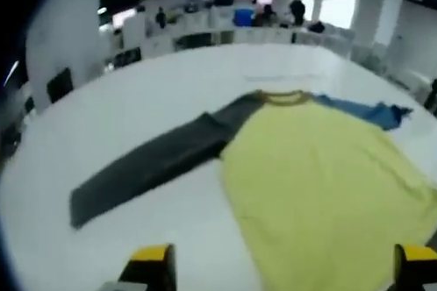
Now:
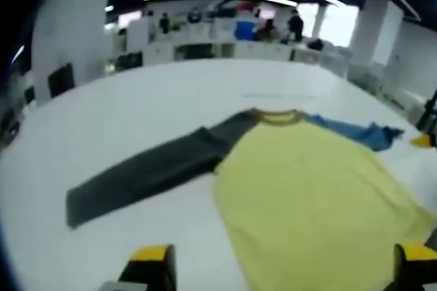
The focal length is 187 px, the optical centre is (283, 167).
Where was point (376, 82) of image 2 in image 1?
[380, 64]
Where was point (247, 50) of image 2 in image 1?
[247, 36]
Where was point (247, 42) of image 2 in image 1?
[246, 28]
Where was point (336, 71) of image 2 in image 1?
[339, 52]
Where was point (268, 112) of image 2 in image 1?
[273, 94]
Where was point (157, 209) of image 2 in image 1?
[161, 201]
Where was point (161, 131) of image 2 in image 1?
[162, 120]
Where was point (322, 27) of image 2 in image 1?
[322, 10]
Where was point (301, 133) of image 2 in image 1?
[308, 113]
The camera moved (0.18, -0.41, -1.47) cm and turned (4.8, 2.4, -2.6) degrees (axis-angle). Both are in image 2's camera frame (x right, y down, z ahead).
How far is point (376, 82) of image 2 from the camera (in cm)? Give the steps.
In image 1: (380, 64)
Lens distortion: too large to triangulate
Depth ≈ 284.9 cm
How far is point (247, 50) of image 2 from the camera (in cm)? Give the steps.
In image 1: (247, 36)
Lens distortion: too large to triangulate
Depth ≈ 201.8 cm
